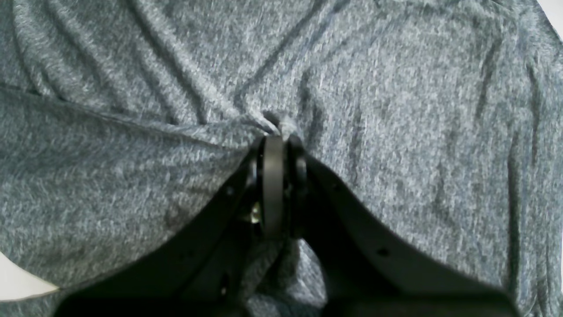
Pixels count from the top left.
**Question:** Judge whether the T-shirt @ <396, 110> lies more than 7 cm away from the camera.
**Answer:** yep

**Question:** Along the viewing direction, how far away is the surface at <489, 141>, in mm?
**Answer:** about 158 mm

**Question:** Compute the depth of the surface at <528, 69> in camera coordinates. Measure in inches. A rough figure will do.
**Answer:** about 6 in

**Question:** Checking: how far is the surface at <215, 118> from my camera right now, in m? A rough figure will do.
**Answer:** about 0.16 m

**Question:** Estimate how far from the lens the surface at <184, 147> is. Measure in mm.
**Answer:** about 163 mm

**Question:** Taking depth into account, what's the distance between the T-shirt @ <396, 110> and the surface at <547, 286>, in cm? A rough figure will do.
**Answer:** about 14 cm

